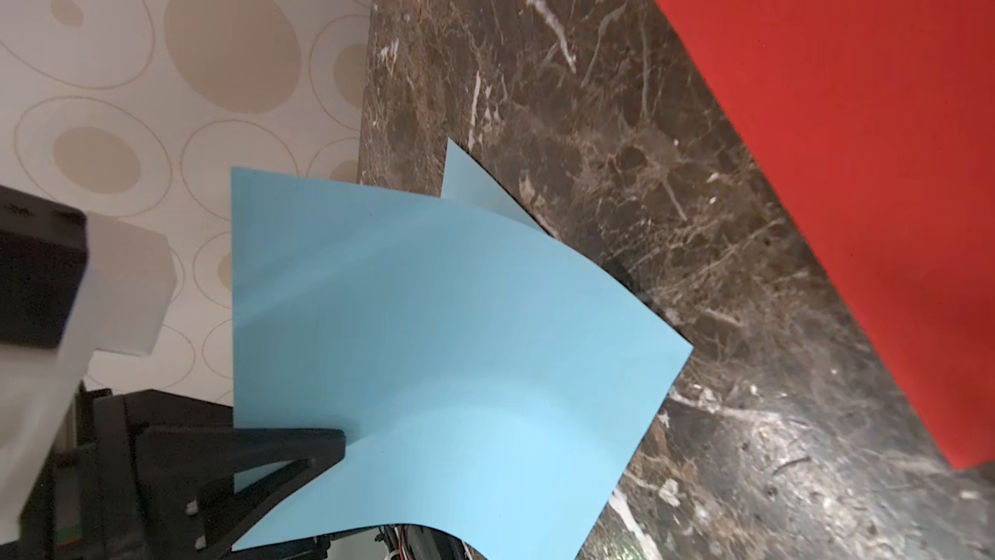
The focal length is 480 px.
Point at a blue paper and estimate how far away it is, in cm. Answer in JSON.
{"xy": [429, 330], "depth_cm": 21.5}
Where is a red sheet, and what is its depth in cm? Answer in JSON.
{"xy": [980, 90], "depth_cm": 10.1}
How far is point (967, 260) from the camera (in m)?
0.105
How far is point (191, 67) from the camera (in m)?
0.433
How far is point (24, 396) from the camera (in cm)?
13.1
